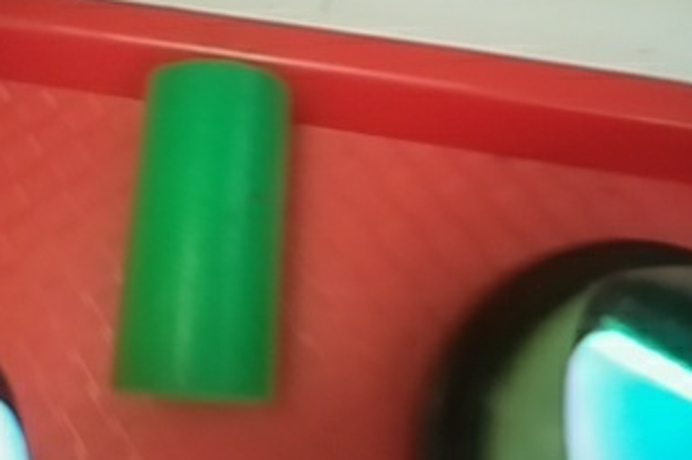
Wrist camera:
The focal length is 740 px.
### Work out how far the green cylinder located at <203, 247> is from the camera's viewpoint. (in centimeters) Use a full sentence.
Relative to the camera, the green cylinder located at <203, 247> sits at a depth of 13.1 cm.

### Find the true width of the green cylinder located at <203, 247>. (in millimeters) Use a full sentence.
The green cylinder located at <203, 247> is approximately 28 mm in width.

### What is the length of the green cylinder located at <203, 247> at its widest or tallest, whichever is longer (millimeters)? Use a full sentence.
The longest side of the green cylinder located at <203, 247> is approximately 62 mm.

